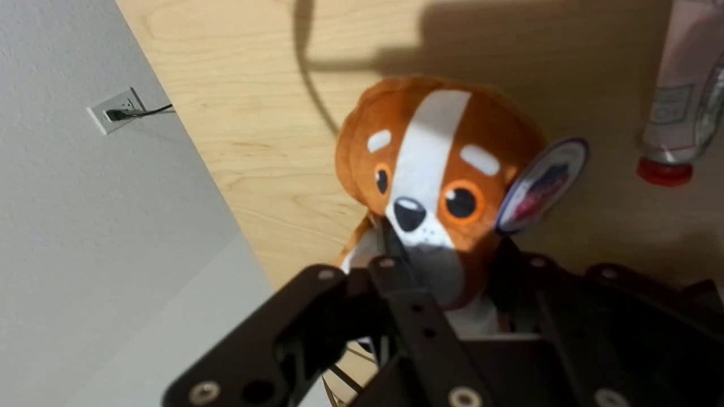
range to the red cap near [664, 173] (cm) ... 14.9
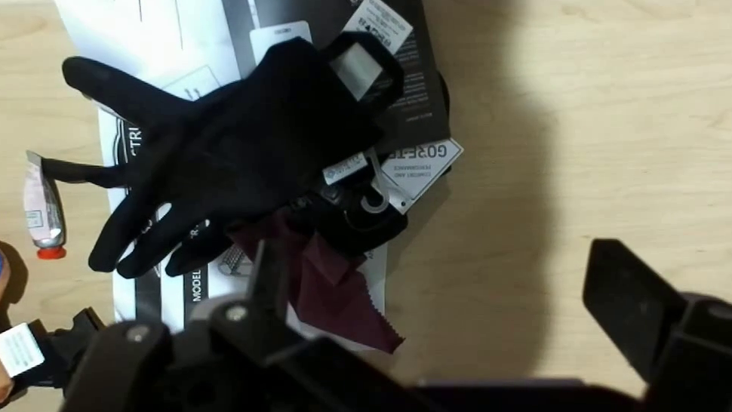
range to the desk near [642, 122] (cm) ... 40.3
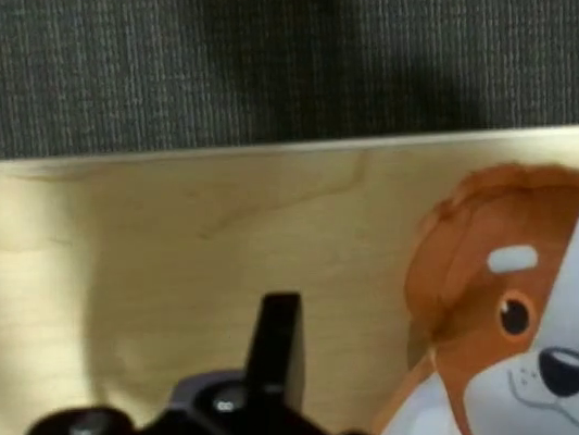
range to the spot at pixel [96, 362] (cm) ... 27.0
